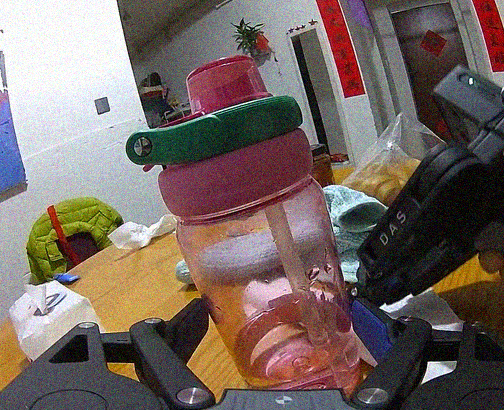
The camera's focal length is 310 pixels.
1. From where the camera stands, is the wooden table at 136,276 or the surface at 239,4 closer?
wooden table at 136,276
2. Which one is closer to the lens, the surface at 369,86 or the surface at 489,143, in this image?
surface at 489,143
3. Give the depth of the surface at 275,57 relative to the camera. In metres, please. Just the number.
3.056
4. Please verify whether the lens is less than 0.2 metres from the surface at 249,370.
Yes.
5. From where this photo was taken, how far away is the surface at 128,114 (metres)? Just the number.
1.854
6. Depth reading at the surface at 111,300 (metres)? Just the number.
0.390
